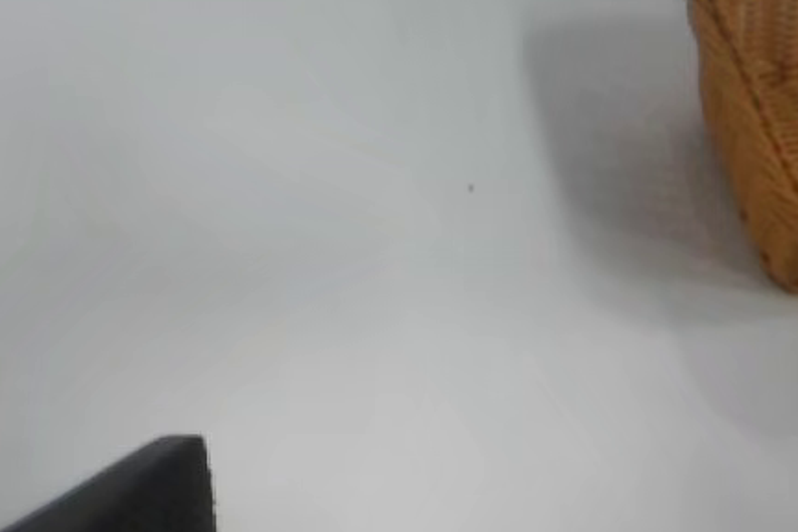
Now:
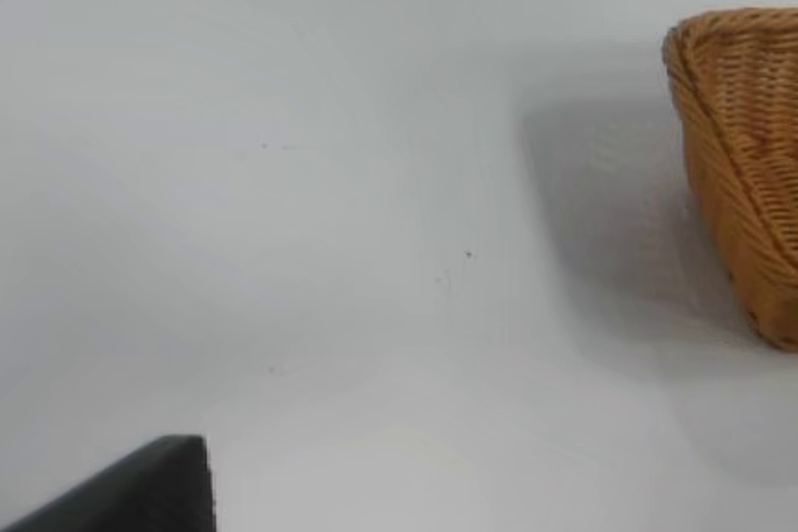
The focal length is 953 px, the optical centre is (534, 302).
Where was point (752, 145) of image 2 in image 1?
[771, 71]
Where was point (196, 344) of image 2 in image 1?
[187, 279]
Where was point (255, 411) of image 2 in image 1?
[249, 350]
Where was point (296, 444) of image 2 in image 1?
[291, 385]
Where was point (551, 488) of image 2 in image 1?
[553, 434]
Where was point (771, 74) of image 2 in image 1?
out of view
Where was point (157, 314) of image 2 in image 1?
[145, 247]
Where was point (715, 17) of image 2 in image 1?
out of view
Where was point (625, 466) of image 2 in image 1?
[629, 411]
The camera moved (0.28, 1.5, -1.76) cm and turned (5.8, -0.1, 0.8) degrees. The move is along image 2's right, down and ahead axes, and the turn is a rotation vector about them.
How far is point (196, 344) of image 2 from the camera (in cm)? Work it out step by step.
Match in image 1: (187, 279)
Lens distortion: small
Without the rotation = (187, 279) rotated by (-5.8, 0.1, -0.8) degrees = (188, 380)
Shift in y = 380 − 344 = 36 px
Pixels from centre = 380 − 302 = 78 px
Depth = (focal length × move down − pixels from centre × move ahead) / shift = (953 × 1.5 − 78 × (-1.76)) / 36 = (1429.5 − (-137.28)) / 36 = 1566.78 / 36 = 43.5 cm
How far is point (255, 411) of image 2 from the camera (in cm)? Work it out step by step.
Match in image 1: (249, 350)
Lens distortion: small
Without the rotation = (249, 350) rotated by (-5.8, 0.1, -0.8) degrees = (249, 452)
Shift in y = 452 − 411 = 41 px
Pixels from centre = 452 − 302 = 150 px
Depth = (focal length × move down − pixels from centre × move ahead) / shift = (953 × 1.5 − 150 × (-1.76)) / 41 = (1429.5 − (-264)) / 41 = 1693.5 / 41 = 41.3 cm
